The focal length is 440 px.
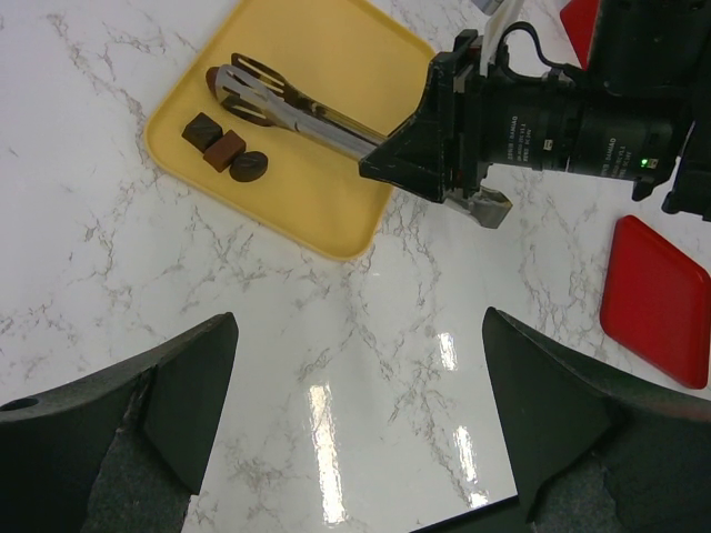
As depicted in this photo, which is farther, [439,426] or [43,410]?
[439,426]

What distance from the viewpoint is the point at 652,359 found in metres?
0.54

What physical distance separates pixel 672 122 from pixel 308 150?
29.7cm

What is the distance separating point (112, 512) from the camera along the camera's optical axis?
0.08 meters

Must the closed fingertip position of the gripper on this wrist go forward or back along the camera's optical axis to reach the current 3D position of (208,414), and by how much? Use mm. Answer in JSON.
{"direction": "back", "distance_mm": 26}

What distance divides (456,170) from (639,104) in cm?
11.3

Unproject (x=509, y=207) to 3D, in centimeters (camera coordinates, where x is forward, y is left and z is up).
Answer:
(33.5, -11.4, 4.7)

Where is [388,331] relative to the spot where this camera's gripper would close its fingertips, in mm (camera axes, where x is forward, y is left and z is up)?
(263, -27, -42)

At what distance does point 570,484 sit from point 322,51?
479mm

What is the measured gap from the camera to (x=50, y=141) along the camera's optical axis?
341mm

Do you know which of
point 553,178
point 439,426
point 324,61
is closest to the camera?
point 439,426

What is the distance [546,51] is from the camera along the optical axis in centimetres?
62.9

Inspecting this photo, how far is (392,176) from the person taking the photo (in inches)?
13.23

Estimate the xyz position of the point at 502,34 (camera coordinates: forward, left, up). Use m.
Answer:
(0.257, -0.084, 0.139)

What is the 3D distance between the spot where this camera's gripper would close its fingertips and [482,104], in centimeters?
18.3

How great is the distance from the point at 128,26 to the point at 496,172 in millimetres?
411

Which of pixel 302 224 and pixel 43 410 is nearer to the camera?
pixel 43 410

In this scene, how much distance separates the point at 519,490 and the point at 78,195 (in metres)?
0.37

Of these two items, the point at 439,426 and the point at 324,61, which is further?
the point at 324,61

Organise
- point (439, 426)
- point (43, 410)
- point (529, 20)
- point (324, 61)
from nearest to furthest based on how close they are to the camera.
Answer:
point (43, 410) < point (439, 426) < point (324, 61) < point (529, 20)

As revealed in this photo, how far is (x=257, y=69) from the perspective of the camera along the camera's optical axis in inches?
14.64

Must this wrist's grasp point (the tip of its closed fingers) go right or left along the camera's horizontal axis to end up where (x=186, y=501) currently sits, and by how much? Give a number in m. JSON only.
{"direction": "left", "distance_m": 0.043}

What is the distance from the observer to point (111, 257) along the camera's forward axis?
336mm

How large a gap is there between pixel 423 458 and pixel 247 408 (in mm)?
167

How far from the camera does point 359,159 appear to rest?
0.36 metres

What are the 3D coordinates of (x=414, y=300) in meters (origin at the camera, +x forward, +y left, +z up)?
(0.433, -0.053, -0.032)

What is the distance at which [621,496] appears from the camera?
6.8 cm
